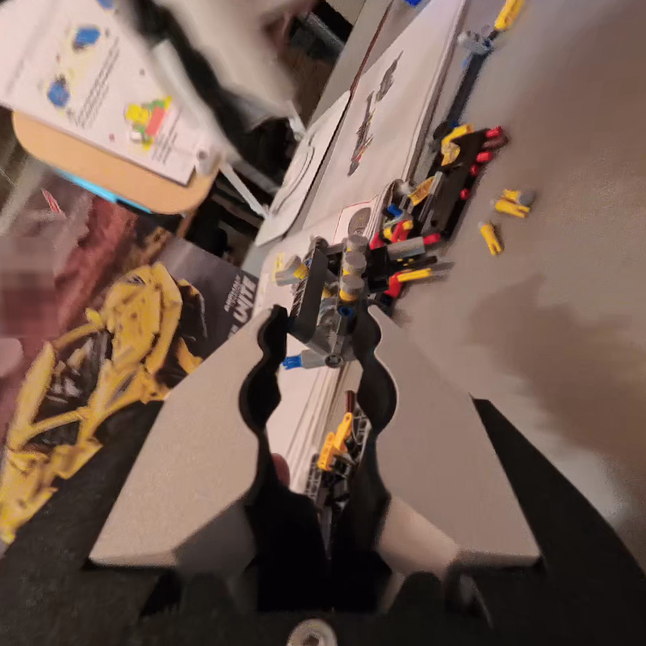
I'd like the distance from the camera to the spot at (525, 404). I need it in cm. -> Roughly 16.0 centimeters.
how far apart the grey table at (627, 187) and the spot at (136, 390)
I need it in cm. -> Roughly 42.4 centimeters.
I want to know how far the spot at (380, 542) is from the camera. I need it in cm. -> Roughly 6.9 centimeters.
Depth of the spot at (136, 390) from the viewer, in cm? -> Roughly 42.5 centimeters.
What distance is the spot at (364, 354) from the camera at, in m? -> Roughly 0.119 meters.
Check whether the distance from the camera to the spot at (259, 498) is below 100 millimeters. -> Yes.
